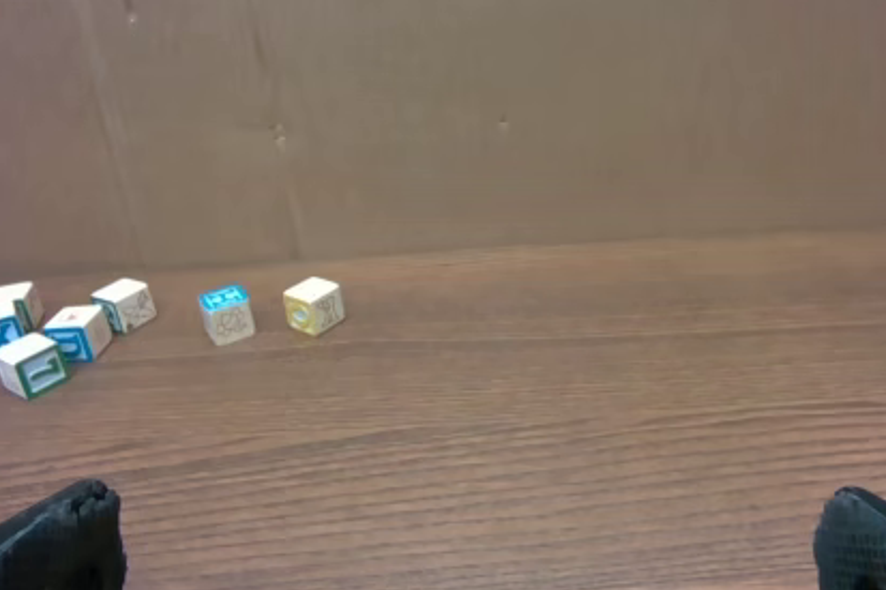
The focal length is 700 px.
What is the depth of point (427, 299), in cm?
55.6
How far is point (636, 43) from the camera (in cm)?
56.7
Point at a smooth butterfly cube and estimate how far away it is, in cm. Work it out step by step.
Position in the image: (226, 310)
Opposite edges: (220, 288), (234, 342)
Span in pixels = sqrt((234 - 220)^2 + (342 - 288)^2) = 56 px
Physical span ≈ 4.1 cm
Distance = focal length * physical span / span in pixels = 700 * 4.1 / 56 = 51.2 cm
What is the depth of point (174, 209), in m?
0.631
